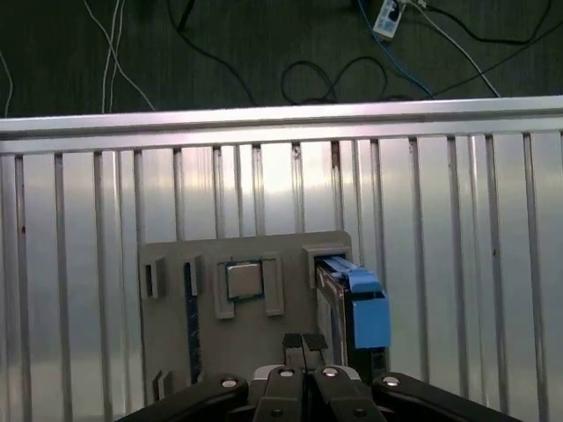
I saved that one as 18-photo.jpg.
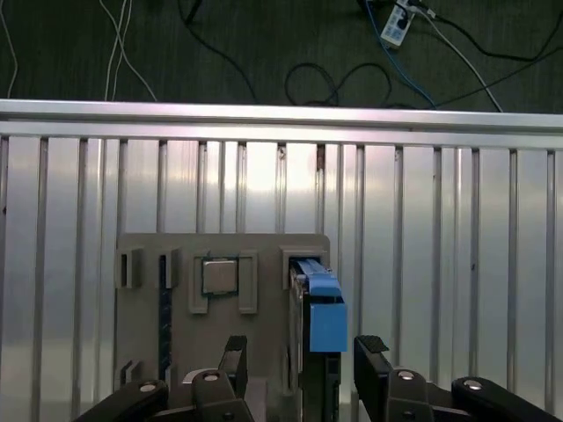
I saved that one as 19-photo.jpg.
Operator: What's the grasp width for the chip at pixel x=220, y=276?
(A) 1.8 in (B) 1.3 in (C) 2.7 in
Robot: B
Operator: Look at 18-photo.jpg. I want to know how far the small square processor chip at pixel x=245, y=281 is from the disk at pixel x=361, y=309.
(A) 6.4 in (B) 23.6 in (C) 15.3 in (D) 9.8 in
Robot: A
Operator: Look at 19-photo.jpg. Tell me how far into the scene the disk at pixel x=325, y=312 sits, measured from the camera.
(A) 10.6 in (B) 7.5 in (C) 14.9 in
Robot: B
